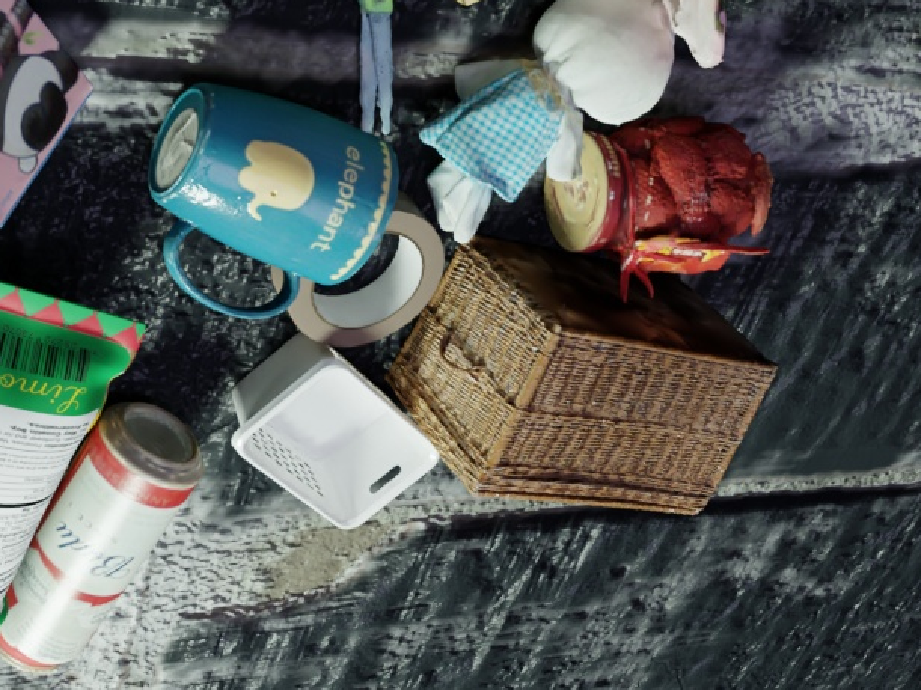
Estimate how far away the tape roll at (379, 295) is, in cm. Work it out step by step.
Edges: (308, 338), (436, 229)
Physical span ~ 9.5 cm
Span in pixels = sqrt((436 - 308)**2 + (338 - 229)**2) = 168 px
Focal length ~ 1380 px
Distance from the camera = focal length * physical span / span in pixels = 1380 * 9.5 / 168 = 78.0 cm
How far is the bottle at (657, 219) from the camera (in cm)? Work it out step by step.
Edges: (543, 203), (771, 203)
Physical span ~ 13.0 cm
Span in pixels = 771 - 543 = 228 px
Distance from the camera = focal length * physical span / span in pixels = 1380 * 13.0 / 228 = 78.7 cm
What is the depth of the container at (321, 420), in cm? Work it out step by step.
Edges: (252, 370), (394, 499)
Physical span ~ 11.5 cm
Span in pixels = sqrt((394 - 252)**2 + (499 - 370)**2) = 192 px
Distance from the camera = focal length * physical span / span in pixels = 1380 * 11.5 / 192 = 82.7 cm
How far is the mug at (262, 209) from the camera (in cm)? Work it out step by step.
Edges: (148, 192), (397, 192)
Physical span ~ 12.4 cm
Span in pixels = 397 - 148 = 249 px
Distance from the camera = focal length * physical span / span in pixels = 1380 * 12.4 / 249 = 68.7 cm
